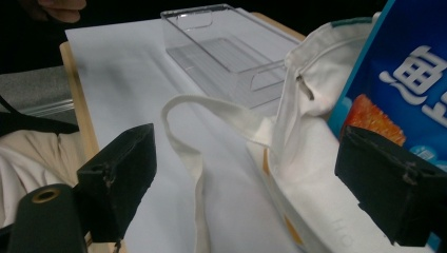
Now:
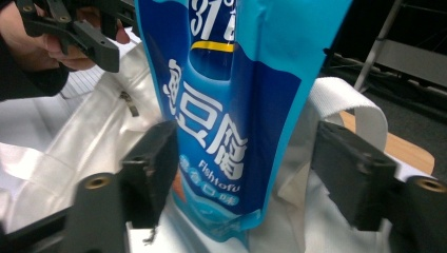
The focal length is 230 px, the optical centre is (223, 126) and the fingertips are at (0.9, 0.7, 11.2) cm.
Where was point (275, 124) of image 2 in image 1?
out of view
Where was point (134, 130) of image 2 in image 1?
[311, 114]
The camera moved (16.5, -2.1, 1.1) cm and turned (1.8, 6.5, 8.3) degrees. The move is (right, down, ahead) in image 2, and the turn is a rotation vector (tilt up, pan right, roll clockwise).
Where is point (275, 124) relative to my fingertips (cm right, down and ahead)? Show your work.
In image 1: out of view, so can't triangulate
Depth: about 8.6 cm
Right of the camera = (x - centre x) * depth / focal length = (275 - 223) * 8.6 / 230 = 1.9 cm
Down from the camera = (y - centre y) * depth / focal length = (124 - 126) * 8.6 / 230 = -0.1 cm
Offset = (right, down, depth) - fingertips = (1.9, -0.1, 8.6) - (0.9, 0.7, 11.2) = (1.0, -0.8, -2.6) cm
Is that point where the fingertips would close? maybe
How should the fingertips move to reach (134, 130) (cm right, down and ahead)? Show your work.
In image 1: (311, 114)
Lens distortion: small
Corrected for the turn = (311, 114) rotated by (-1.8, -6.5, -8.3) degrees = (280, 111)
Disparity in x = 280 - 134 = 146 px
Pixels from centre = 280 - 223 = 57 px
Depth = (focal length * move right - pixels from centre * move ahead) / disparity = (230 * 16.5 - 57 * 1.1) / 146 = (3795 - 62.7) / 146 = 3732.3 / 146 = 25.6 cm
Right of the camera = (x - centre x) * depth / focal length = (134 - 223) * 25.6 / 230 = -9.9 cm
Down from the camera = (y - centre y) * depth / focal length = (130 - 126) * 25.6 / 230 = 0.4 cm
Offset = (right, down, depth) - fingertips = (-9.9, 0.4, 25.6) - (0.9, 0.7, 11.2) = (-10.8, -0.3, 14.4) cm
Is that point where the fingertips would close? no
